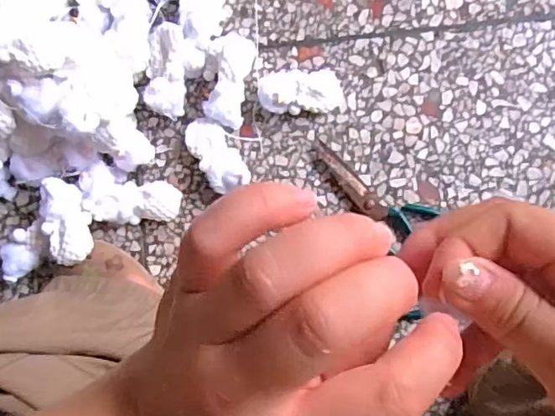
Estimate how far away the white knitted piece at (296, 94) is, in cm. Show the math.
Edge pixels: (257, 94), (342, 89)
Actual size: about 9.0 cm
Size in the image = sqrt((342 - 257)^2 + (94 - 89)^2) = 85 px
Focal length: about 550 px
Depth = focal length * actual size / size in the image = 550 * 9.0 / 85 = 58.2 cm
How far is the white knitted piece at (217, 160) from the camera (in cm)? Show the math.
Edge pixels: (195, 120), (236, 187)
Actual size: about 8.4 cm
Size in the image = sqrt((236 - 195)^2 + (187 - 120)^2) = 79 px
Depth = focal length * actual size / size in the image = 550 * 8.4 / 79 = 58.5 cm
